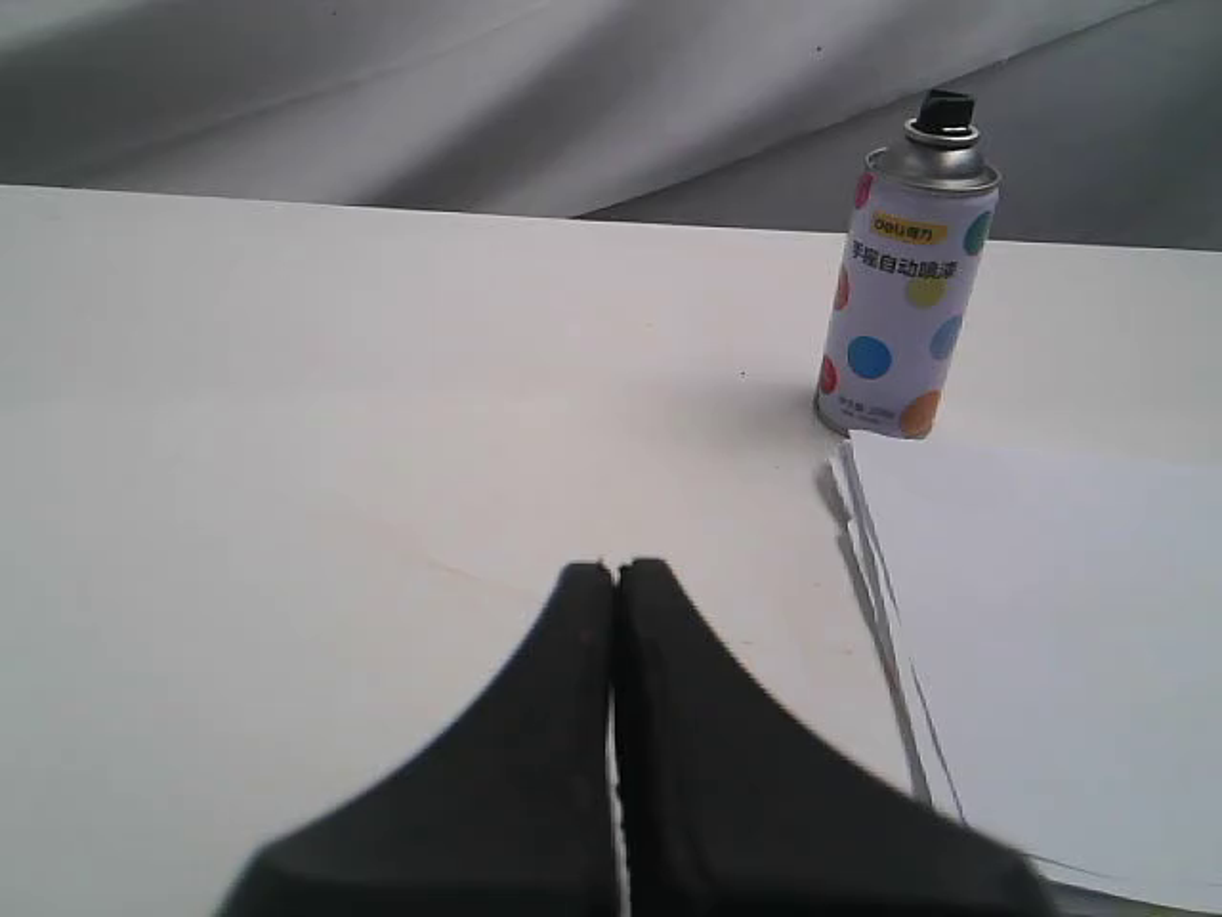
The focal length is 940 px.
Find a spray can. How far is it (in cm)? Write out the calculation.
Position in the image: (907, 295)
Opposite edges: (844, 247), (972, 283)
Apparent span = √((972 - 844)² + (283 - 247)²) = 133 px
True span ≈ 5.8 cm
Depth = focal length × true span / apparent span = 940 × 5.8 / 133 = 41.0 cm
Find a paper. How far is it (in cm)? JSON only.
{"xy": [1070, 650], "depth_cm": 35.2}
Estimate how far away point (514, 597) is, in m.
0.365
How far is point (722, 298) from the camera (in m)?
0.591
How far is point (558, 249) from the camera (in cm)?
64.5
